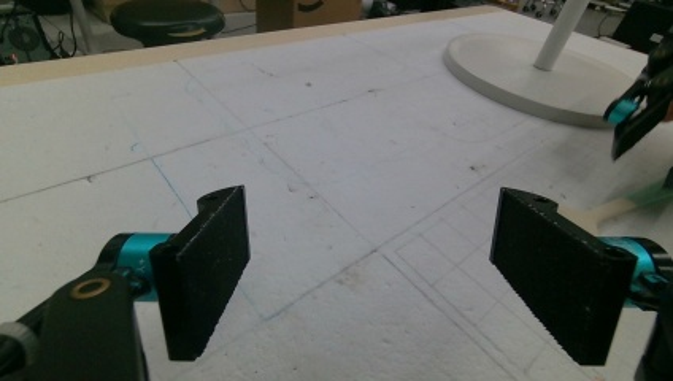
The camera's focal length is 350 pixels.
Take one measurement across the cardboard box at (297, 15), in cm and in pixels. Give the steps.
Physical span ≈ 55.6 cm
Endpoints: (257, 15), (359, 15)
Apparent span = 359 - 257 = 102 px
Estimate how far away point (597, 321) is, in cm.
6.6
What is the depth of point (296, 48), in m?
0.36
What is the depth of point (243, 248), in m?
0.10
